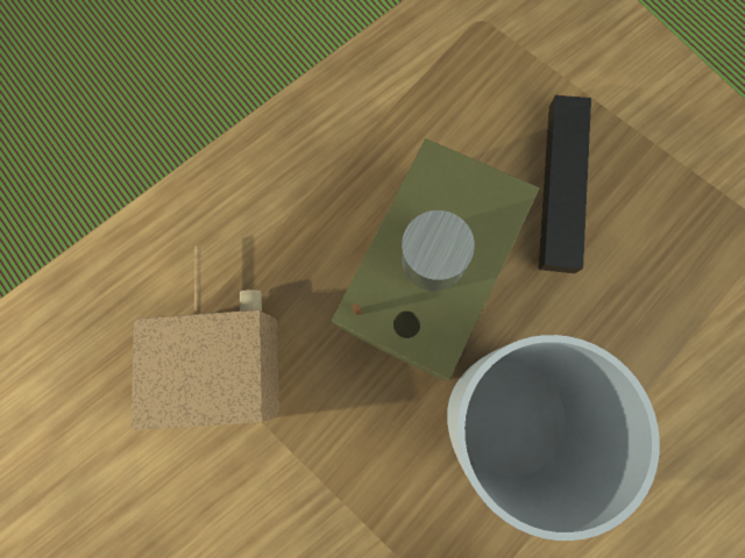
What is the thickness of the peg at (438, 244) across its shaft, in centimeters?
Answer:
4.2 cm
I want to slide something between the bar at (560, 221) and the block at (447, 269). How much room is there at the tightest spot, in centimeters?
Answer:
1.9 cm
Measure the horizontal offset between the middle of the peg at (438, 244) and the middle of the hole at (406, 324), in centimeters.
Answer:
4.7 cm
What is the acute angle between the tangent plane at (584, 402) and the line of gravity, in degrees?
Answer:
3 degrees
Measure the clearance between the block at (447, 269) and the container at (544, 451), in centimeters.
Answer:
0.6 cm
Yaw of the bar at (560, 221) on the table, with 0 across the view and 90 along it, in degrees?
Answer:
83 degrees
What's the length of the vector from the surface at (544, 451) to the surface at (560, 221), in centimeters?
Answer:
17.1 cm
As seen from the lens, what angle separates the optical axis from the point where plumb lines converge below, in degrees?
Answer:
12 degrees
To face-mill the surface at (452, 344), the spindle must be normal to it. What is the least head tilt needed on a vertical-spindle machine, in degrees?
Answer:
0 degrees
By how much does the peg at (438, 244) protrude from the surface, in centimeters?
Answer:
3.9 cm
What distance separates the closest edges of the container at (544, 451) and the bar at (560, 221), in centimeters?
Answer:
7.1 cm
